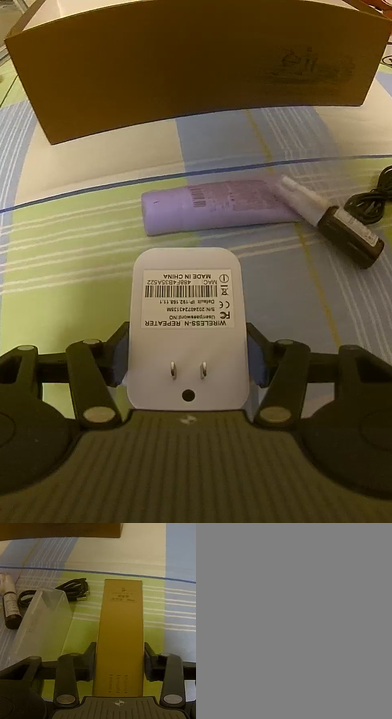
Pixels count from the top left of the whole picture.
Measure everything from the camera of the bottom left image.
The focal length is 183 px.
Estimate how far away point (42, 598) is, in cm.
16.5
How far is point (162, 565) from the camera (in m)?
0.260
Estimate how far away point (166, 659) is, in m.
0.095
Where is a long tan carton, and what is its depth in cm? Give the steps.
Location: (121, 629)
Opposite edges: (97, 637), (143, 639)
Size in the image = sqrt((143 - 97)^2 + (639 - 637)^2) = 46 px
True size: about 3.2 cm
Depth = focal length * true size / size in the image = 183 * 3.2 / 46 = 12.7 cm
